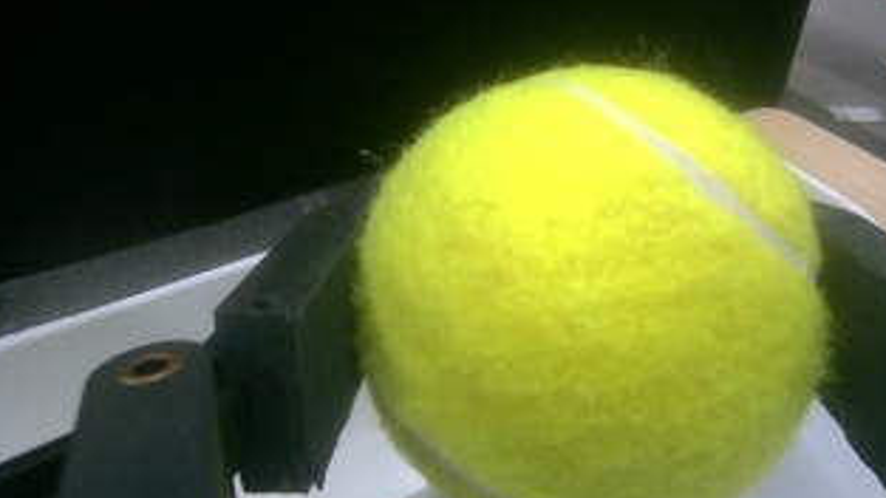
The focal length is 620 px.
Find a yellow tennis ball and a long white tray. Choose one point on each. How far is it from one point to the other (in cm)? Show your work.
Yellow tennis ball: pixel (590, 290), depth ≈ 6.7 cm
Long white tray: pixel (12, 380), depth ≈ 16.2 cm
Offset in the image plane ≈ 14.8 cm
Depth offset = 16.2 − 6.7 = 9.5 cm
Straight-line distance = √(offset in the image plane² + depth offset²) = √(14.8² + 9.5²) = 17.6 cm
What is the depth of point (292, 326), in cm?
6.5
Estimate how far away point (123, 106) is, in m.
0.79
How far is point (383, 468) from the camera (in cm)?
23.1
